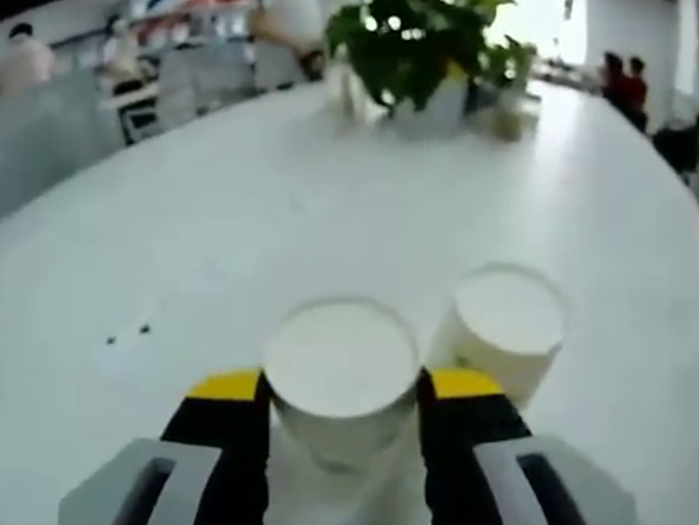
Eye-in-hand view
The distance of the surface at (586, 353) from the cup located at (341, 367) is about 19.5 centimetres.
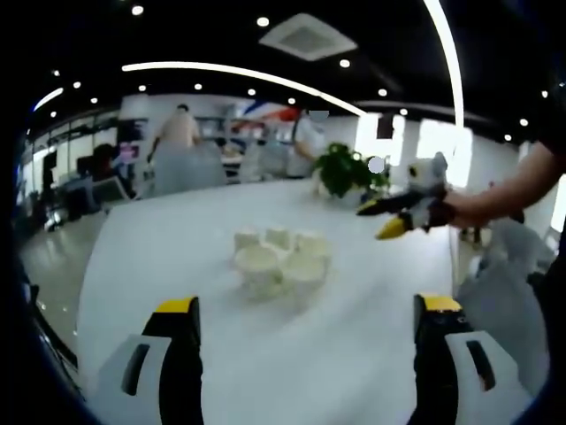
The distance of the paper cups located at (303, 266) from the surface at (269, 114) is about 580.1 centimetres.
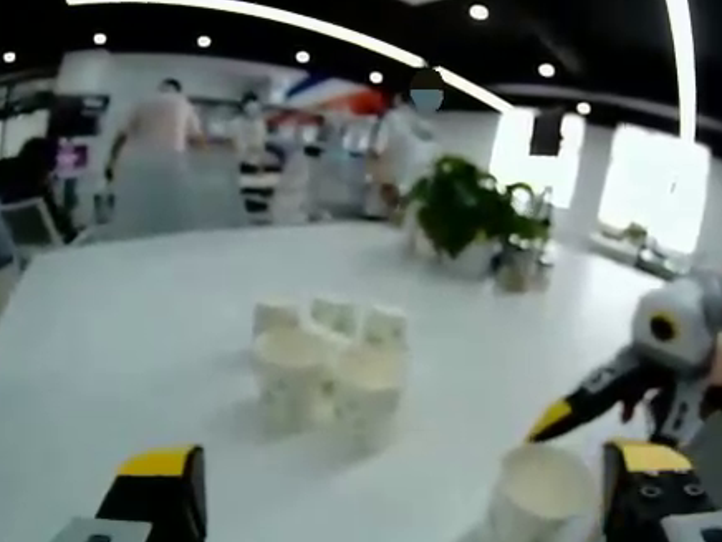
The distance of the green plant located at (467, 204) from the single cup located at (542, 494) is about 69.5 centimetres.
